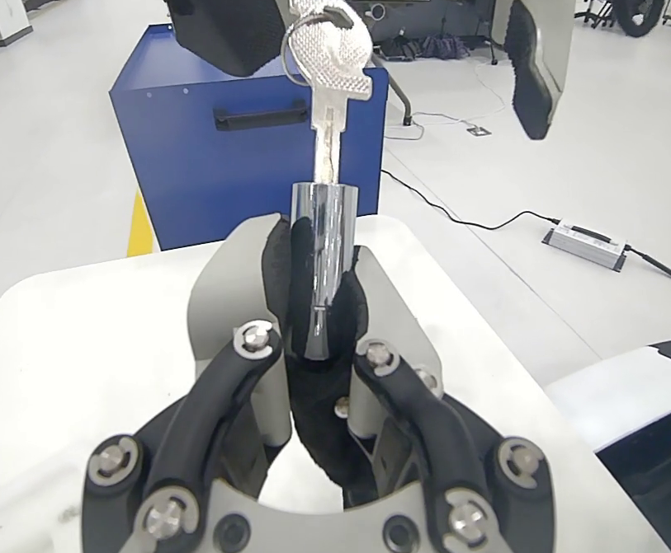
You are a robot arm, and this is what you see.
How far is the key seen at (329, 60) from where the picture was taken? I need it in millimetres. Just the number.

119

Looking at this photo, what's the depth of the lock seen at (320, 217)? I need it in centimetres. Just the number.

11.6

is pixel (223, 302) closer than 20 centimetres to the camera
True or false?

true

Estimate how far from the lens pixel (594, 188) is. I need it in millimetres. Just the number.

1984

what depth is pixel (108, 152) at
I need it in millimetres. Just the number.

2221

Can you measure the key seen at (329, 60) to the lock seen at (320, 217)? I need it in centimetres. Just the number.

5.0

